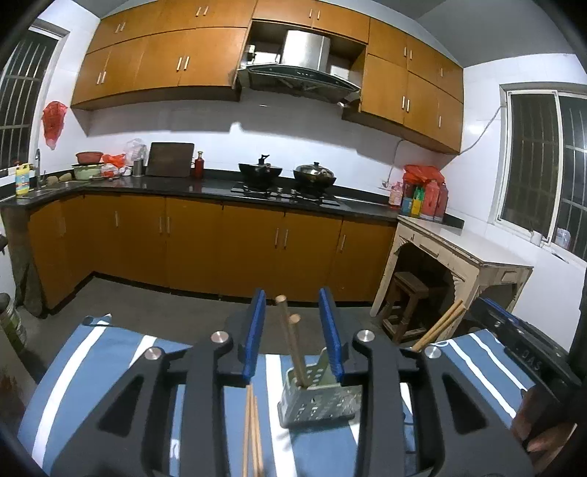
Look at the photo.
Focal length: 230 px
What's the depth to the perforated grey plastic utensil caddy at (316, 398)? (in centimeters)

22.6

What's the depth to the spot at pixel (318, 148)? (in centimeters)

178.6

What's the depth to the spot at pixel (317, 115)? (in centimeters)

169.3

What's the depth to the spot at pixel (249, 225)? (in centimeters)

135.5

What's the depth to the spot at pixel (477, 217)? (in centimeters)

141.0

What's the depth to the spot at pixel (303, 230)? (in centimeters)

141.5

